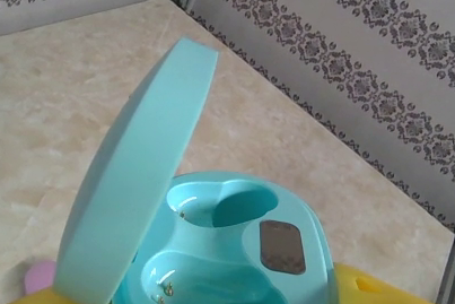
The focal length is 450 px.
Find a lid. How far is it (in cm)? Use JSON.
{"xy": [136, 161], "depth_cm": 6.6}
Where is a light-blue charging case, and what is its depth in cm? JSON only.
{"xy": [211, 262], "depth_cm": 8.1}
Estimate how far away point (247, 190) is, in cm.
10.5
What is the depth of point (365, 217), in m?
0.685
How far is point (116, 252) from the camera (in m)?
0.066
